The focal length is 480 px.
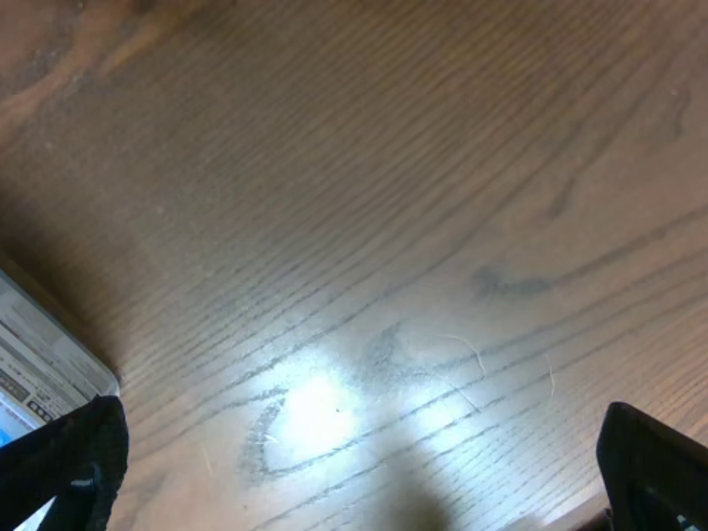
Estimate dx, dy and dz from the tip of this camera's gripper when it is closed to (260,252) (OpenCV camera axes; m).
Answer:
(-0.048, -0.041, 0.147)

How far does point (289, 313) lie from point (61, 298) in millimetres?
114

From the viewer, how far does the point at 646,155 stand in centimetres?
24.4

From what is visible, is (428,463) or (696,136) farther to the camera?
(428,463)

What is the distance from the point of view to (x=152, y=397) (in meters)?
0.259

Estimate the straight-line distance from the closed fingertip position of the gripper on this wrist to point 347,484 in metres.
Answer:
0.213

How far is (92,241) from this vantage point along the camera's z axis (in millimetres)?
234

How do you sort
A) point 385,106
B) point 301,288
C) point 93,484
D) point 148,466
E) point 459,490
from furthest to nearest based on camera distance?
point 459,490, point 148,466, point 301,288, point 385,106, point 93,484

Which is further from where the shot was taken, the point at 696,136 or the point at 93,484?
the point at 696,136

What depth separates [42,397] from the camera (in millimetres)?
215

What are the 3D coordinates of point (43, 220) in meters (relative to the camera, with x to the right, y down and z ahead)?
(-0.149, -0.022, 0.230)

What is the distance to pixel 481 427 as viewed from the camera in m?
0.281

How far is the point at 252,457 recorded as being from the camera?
0.275 m

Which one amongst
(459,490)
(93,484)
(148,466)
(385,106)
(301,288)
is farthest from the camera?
(459,490)

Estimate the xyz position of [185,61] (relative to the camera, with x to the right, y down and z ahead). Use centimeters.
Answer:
(-7.6, -9.2, 21.6)

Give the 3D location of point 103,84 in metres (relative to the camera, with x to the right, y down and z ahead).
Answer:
(-0.113, -0.081, 0.216)

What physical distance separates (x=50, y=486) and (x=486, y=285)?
0.717ft

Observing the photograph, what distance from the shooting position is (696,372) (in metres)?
0.283

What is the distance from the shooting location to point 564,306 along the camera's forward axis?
263 millimetres

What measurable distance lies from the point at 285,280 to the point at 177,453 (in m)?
0.119

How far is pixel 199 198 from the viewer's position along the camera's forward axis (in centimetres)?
23.3

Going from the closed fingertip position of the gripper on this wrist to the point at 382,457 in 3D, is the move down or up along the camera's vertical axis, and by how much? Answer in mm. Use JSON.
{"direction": "down", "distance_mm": 79}

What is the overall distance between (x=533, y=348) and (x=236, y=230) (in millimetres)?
175

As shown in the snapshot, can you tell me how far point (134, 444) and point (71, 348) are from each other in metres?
0.066

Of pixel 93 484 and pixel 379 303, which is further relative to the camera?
pixel 379 303

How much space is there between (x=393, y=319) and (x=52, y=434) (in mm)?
195

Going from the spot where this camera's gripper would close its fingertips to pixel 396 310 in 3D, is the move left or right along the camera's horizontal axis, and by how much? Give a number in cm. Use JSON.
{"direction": "right", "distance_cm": 2.1}
